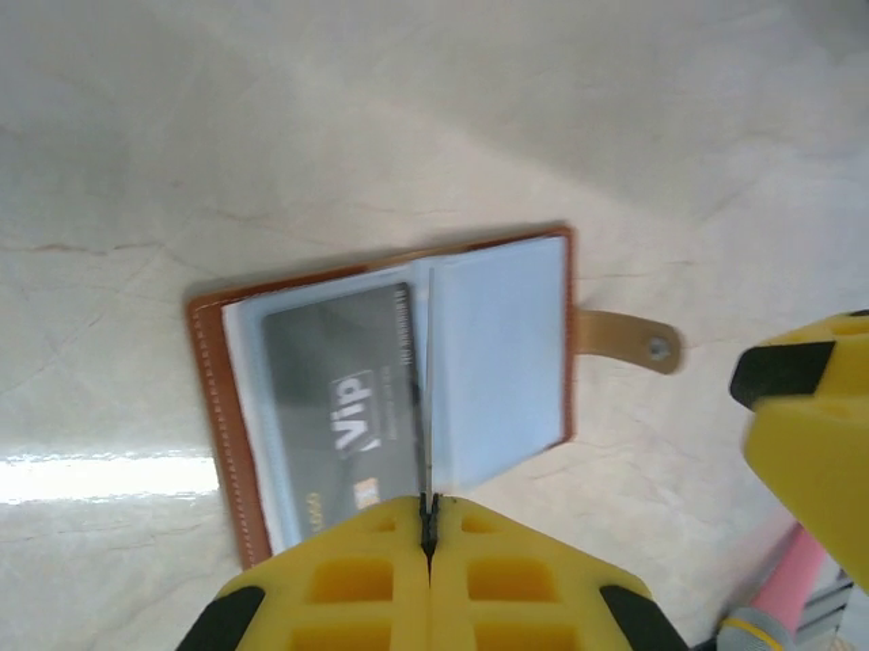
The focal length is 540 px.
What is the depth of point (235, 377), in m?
0.160
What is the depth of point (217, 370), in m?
0.158
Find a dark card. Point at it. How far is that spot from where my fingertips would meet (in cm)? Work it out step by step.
Where the fingertips would meet: at (431, 528), depth ≈ 9.3 cm
Dark card: at (340, 353), depth ≈ 17.5 cm
Ahead = object depth - fingertip depth = 17.5 - 9.3 = 8.2 cm
Right of the fingertips ≈ -2.9 cm
Down from the fingertips ≈ -2.7 cm
Distance = sqrt(ahead^2 + right^2 + down^2) = sqrt(8.2^2 + (-2.9)^2 + (-2.7)^2) = 9.1 cm
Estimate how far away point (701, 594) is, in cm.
40.5
